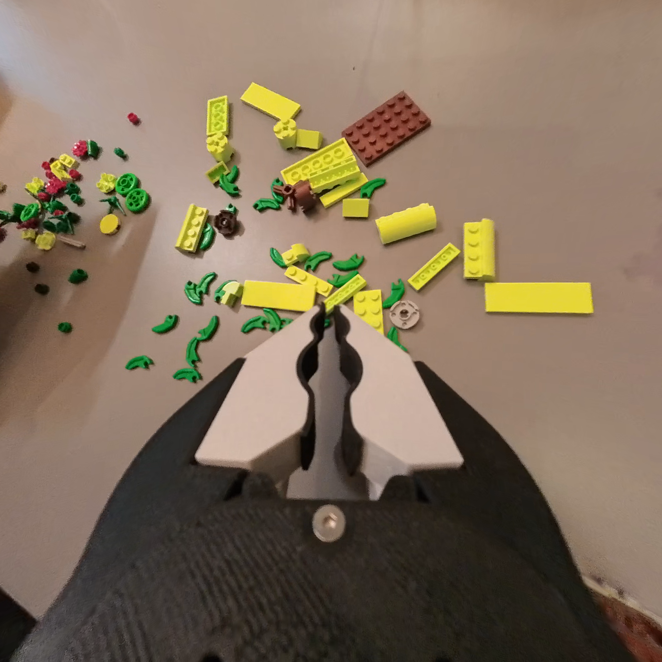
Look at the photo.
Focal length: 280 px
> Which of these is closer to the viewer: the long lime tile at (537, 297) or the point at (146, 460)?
The point at (146, 460).
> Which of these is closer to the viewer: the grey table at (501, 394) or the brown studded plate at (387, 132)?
The grey table.
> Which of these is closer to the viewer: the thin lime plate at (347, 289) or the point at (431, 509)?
The point at (431, 509).
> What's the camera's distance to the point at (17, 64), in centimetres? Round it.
28 cm.
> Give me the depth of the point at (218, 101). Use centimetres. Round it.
21 cm.
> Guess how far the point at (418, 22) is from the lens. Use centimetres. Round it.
Close to 19 cm.
